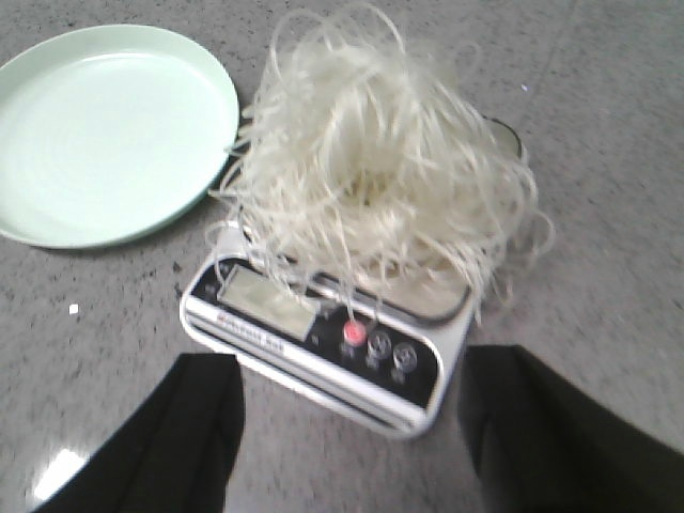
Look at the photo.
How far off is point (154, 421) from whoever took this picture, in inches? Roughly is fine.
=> approximately 3 in
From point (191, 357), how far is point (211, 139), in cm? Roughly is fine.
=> approximately 27 cm
